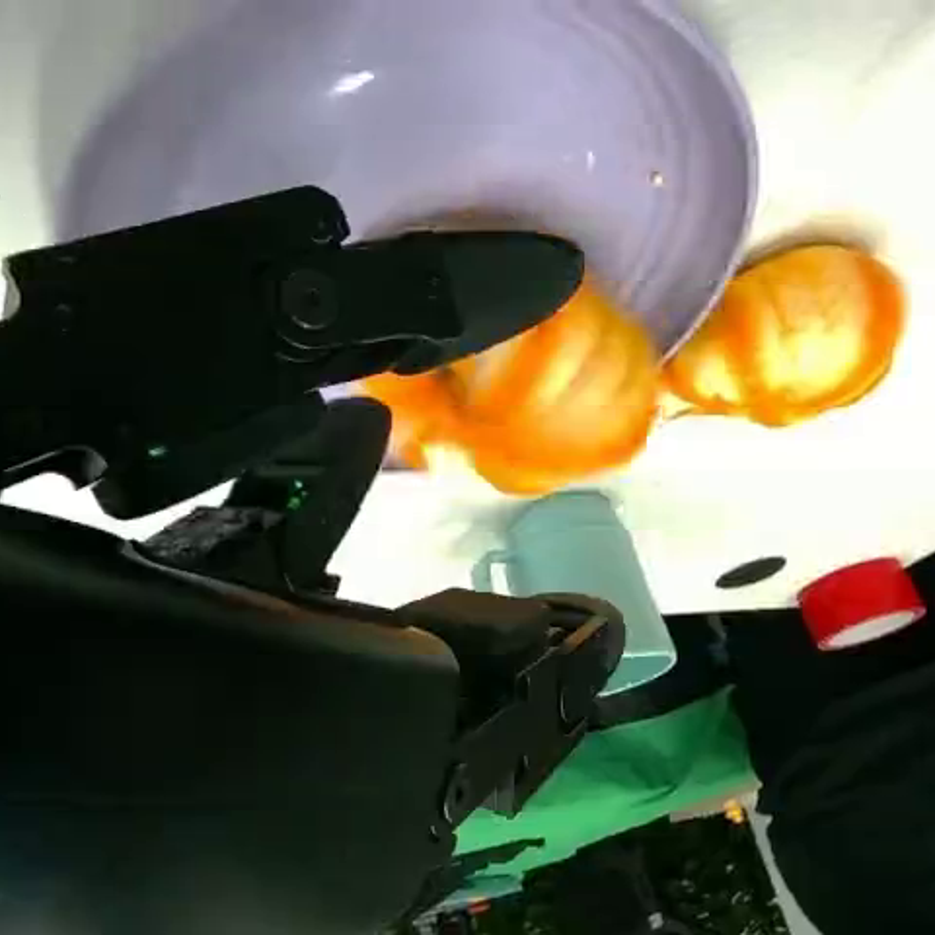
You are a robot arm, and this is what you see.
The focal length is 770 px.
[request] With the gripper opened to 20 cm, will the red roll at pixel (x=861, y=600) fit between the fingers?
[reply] Yes.
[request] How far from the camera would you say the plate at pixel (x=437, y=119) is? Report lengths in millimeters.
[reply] The plate at pixel (x=437, y=119) sits about 202 mm away.
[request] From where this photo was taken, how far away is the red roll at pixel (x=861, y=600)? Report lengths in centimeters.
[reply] Depth: 64.9 cm.
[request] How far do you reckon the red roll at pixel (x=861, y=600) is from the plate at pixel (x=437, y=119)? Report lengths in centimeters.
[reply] Approximately 59.7 cm.
